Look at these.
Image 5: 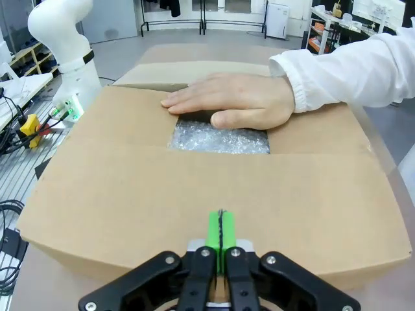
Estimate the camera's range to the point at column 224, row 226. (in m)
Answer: 0.125
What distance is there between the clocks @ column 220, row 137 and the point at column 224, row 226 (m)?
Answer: 0.141
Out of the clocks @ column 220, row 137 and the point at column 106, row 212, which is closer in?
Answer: point at column 106, row 212
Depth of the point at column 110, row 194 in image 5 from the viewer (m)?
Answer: 0.174
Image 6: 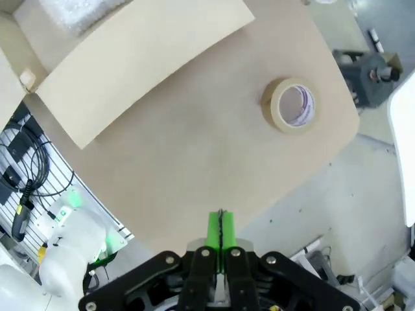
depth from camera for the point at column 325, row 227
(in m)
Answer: 1.709
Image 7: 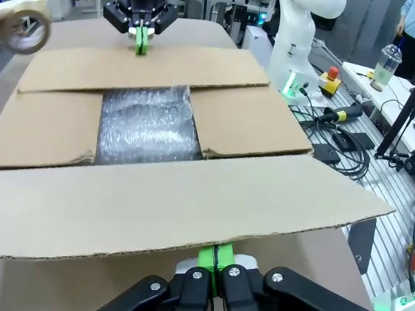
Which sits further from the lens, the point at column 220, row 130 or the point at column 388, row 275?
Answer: point at column 388, row 275
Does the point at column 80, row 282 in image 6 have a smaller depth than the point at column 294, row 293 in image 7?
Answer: no
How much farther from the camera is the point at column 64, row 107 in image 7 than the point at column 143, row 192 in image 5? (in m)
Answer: 0.102
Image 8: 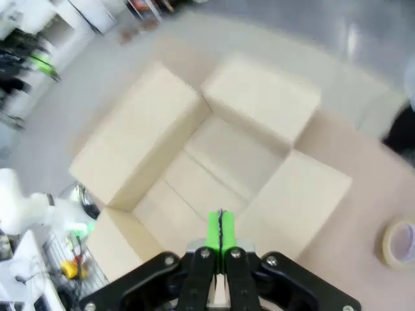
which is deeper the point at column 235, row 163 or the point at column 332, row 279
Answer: point at column 235, row 163
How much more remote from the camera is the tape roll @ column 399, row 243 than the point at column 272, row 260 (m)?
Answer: 0.250
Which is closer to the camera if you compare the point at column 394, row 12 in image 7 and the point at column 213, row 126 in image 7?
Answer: point at column 213, row 126 in image 7
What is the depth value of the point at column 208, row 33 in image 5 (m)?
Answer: 3.349
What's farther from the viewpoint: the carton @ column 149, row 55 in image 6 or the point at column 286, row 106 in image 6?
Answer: point at column 286, row 106 in image 6
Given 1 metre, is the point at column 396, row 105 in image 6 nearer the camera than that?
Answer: yes
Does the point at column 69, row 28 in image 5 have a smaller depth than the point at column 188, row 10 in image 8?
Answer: yes
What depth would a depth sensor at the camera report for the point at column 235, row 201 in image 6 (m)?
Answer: 0.492
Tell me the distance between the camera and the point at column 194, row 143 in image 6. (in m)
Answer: 0.445
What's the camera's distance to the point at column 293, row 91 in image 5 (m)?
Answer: 0.258
